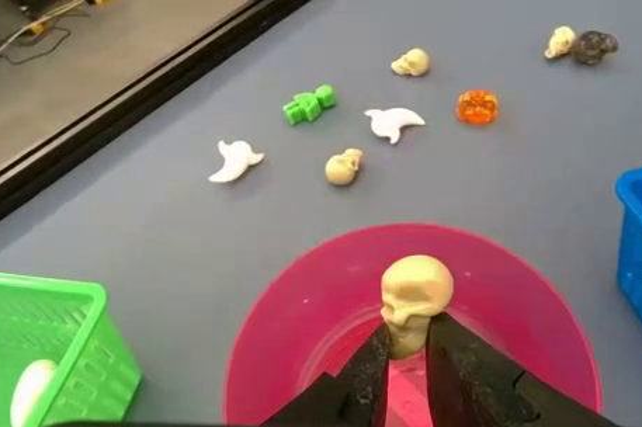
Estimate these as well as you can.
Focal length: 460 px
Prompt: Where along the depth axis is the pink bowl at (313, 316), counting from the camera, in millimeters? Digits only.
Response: 189

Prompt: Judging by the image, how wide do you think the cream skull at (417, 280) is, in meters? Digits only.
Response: 0.014

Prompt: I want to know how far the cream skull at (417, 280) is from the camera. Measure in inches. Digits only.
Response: 3.9

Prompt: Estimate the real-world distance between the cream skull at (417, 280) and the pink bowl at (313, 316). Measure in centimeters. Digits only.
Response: 9.7

